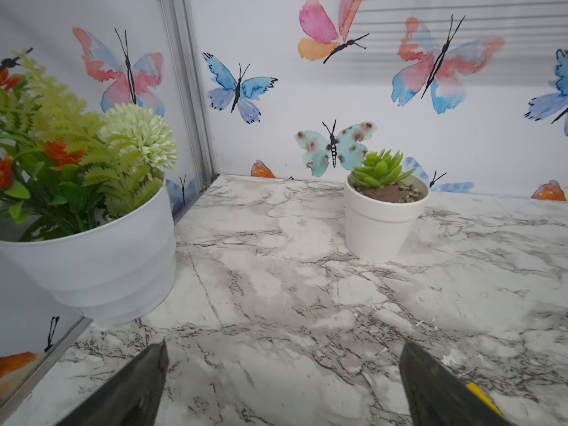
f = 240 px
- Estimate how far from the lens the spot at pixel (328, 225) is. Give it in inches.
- around 13.9 in
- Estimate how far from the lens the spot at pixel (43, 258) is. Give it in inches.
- around 6.2 in
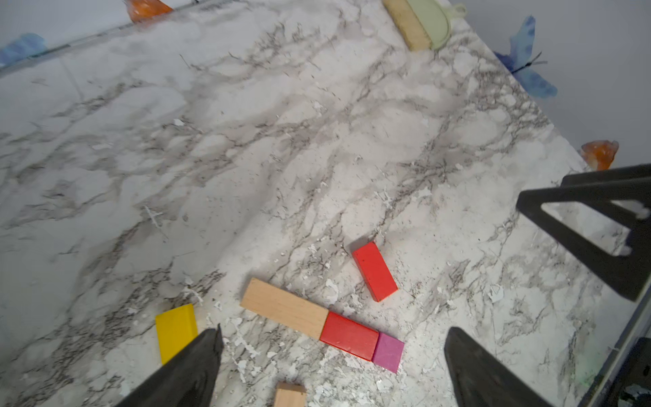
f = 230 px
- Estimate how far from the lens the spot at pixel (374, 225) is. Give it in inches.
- around 11.7 in
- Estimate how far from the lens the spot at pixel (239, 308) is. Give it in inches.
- around 9.7 in
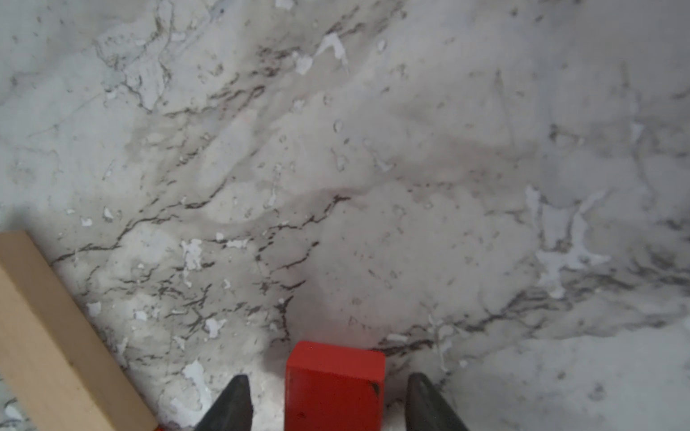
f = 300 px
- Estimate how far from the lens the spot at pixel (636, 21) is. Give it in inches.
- around 3.4 in
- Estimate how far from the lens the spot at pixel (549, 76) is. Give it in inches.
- around 3.5 in
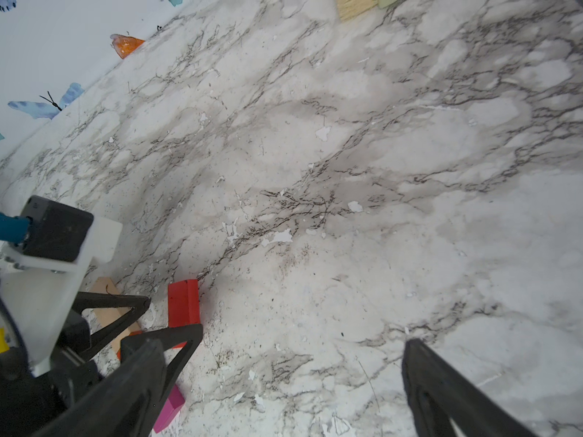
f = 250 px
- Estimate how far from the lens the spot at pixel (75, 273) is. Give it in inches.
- around 5.6 in
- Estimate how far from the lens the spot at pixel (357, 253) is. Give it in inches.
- around 8.6 in
